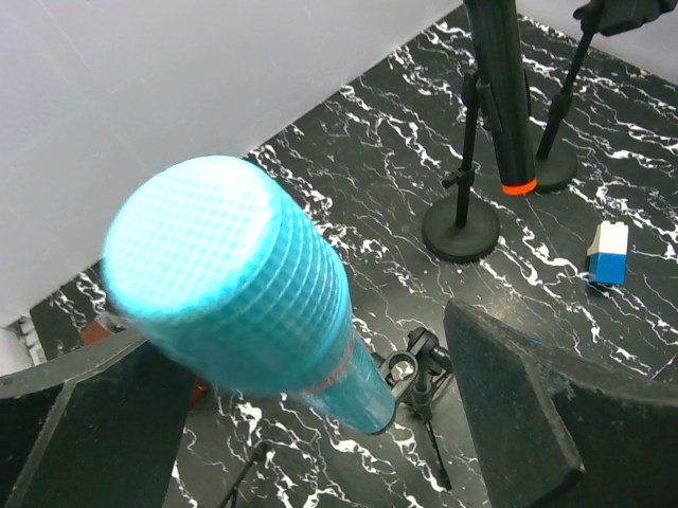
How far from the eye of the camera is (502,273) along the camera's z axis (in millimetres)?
599

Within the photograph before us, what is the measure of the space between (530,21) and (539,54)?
10.1 centimetres

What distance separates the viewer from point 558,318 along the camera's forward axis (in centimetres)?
55.6

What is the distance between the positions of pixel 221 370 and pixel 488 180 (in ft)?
2.20

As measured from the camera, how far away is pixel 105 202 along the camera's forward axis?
69.9cm

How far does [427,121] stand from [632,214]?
361mm

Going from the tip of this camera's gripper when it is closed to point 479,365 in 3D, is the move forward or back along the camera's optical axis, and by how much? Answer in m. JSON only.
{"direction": "back", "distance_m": 0.034}

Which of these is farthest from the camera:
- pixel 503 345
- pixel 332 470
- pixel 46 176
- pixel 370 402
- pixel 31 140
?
pixel 46 176

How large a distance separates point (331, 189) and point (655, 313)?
0.50 meters

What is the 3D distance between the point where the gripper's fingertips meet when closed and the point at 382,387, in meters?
0.07

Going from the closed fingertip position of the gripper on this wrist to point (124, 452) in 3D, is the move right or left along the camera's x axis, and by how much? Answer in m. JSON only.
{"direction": "left", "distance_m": 0.043}

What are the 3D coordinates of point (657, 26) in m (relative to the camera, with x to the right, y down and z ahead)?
(0.543, -0.384, 0.685)

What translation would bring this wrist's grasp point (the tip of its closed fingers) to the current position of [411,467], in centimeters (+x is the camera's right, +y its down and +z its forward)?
(10.1, 24.1, 36.0)

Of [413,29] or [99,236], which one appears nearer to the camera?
[99,236]

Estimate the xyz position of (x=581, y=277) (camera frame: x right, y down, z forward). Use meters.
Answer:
(0.349, 0.028, 0.574)

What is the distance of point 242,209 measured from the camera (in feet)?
0.24

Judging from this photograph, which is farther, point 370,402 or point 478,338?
point 370,402

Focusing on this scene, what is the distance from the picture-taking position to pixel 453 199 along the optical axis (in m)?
0.65

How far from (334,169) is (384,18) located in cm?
32.6

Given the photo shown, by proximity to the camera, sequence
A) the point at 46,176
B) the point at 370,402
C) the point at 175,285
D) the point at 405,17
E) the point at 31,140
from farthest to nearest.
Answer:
1. the point at 405,17
2. the point at 46,176
3. the point at 31,140
4. the point at 370,402
5. the point at 175,285

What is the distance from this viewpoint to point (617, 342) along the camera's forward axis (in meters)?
0.53

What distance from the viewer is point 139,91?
2.025ft

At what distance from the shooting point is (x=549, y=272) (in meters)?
0.59

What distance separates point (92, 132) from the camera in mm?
614

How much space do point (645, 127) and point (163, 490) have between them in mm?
828

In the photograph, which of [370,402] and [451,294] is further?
[451,294]

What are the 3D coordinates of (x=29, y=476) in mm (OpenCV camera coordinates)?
(-47, 34, 63)
